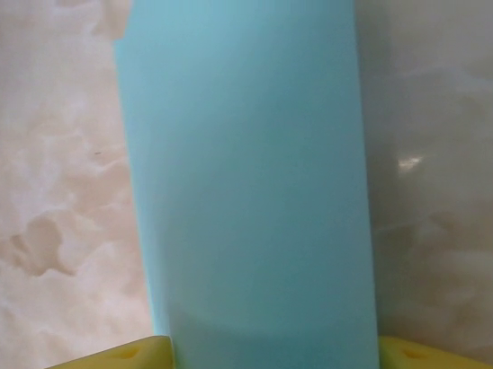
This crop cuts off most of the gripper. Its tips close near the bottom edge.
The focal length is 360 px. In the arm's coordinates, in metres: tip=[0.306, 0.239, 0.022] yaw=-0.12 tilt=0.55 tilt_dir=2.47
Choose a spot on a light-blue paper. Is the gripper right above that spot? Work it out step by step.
Light-blue paper: at (239, 89)
Going straight down, the gripper lands at: (271, 352)
Offset right in the picture ≈ 0.003 m
Offset up in the picture ≈ 0.063 m
Picture right, in the arm's axes = (cos(yaw), sin(yaw)) = (cos(-0.12), sin(-0.12)) = (0.993, -0.120)
Picture up, in the arm's axes = (-sin(yaw), cos(yaw)) = (0.120, 0.993)
Move = offset right × picture right + offset up × picture up = 0.003 × (0.993, -0.120) + 0.063 × (0.120, 0.993) = (0.011, 0.062) m
Goal = tip + move = (0.306, 0.239) + (0.011, 0.062) = (0.317, 0.301) m
Distance to move = √(0.011² + 0.062²) = 0.063 m
Lined up (within 0.02 m)? 0.063 ≥ 0.02, so no
